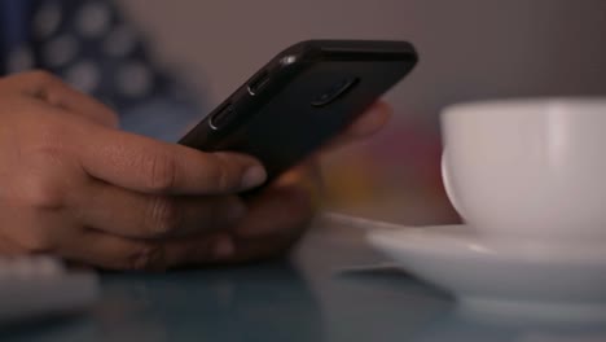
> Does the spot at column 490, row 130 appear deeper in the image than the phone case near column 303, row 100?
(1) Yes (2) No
2
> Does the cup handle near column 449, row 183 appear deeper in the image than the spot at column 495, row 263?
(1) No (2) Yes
2
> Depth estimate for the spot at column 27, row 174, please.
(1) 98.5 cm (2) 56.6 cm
2
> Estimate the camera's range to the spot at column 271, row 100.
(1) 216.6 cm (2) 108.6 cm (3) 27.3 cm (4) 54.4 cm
4
